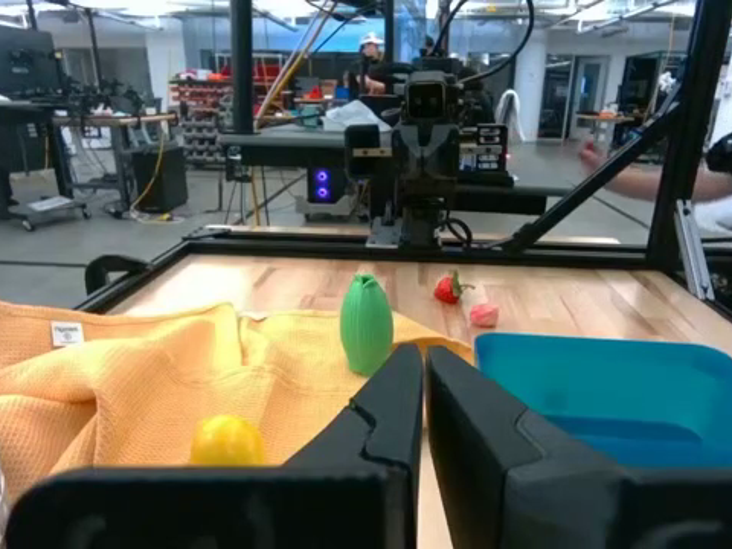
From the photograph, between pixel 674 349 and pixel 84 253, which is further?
pixel 84 253

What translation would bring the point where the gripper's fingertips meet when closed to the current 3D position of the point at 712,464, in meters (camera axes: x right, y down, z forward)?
(0.194, 0.093, 0.176)

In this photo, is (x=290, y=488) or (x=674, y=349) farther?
(x=674, y=349)

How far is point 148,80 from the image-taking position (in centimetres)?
437.9

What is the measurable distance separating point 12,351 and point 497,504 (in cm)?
47.8

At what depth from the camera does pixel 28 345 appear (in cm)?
42.4

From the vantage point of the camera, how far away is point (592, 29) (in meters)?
3.744

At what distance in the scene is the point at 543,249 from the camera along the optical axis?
74.7 centimetres

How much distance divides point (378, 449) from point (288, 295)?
561 mm

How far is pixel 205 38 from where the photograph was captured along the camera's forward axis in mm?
4260

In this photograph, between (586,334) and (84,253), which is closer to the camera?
(586,334)

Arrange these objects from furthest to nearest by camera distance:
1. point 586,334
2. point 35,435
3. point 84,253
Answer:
point 84,253 → point 586,334 → point 35,435

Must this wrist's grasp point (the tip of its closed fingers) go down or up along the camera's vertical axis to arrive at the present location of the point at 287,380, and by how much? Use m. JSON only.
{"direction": "down", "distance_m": 0.072}

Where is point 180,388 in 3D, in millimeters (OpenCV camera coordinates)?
(-149, 91, 398)

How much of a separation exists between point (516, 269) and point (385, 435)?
0.690m

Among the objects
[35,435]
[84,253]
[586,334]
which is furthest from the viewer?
[84,253]

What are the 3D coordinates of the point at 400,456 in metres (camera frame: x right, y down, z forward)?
(0.004, 0.022, 0.060)

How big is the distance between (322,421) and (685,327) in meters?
0.440

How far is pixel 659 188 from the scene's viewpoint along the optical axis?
2.212ft

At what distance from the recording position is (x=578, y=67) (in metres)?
3.848

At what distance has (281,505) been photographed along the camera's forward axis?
3.5 centimetres

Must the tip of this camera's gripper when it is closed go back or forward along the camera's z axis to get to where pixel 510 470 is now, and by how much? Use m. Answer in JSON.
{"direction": "back", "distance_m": 0.052}

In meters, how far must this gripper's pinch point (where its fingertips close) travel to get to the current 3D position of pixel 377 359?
0.343

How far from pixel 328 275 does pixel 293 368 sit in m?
0.243

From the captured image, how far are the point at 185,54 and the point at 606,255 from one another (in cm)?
448.7

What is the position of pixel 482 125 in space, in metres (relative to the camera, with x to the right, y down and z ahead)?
(0.138, -0.176, 0.582)

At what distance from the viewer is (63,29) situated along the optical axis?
4249 mm
